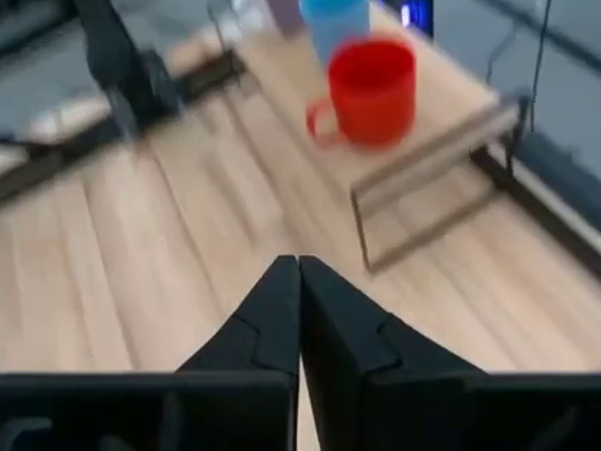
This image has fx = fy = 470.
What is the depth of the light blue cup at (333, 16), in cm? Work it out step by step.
Real size ≈ 7.7 cm
Opposite edges: (307, 26), (368, 3)
Size in pixels = √((368 − 307)² + (26 − 3)²) = 65 px
Depth = focal length × real size ÷ size in pixels = 470 × 7.7 ÷ 65 = 55.7 cm
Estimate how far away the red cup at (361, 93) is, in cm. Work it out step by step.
Real size ≈ 11.0 cm
Opposite edges: (361, 39), (361, 144)
Size in pixels = 144 − 39 = 105 px
Depth = focal length × real size ÷ size in pixels = 470 × 11.0 ÷ 105 = 49.2 cm
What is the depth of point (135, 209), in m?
0.780
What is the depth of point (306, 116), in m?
0.592
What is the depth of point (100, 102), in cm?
97.5
